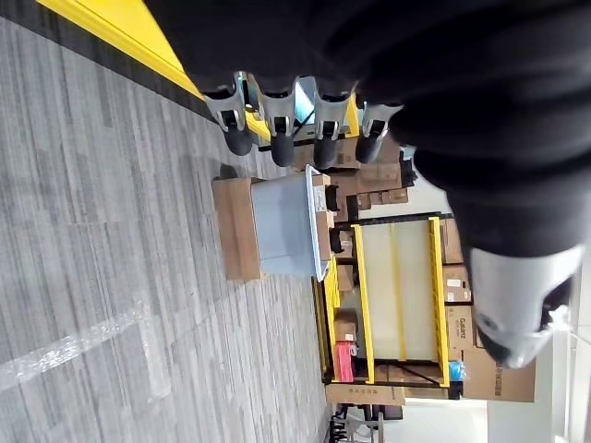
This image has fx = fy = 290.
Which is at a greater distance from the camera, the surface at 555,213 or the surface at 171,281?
The surface at 171,281.
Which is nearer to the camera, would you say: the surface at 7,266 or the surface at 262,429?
The surface at 7,266.
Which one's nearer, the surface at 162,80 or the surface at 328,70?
The surface at 328,70.
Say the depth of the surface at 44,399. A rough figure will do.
61 cm.
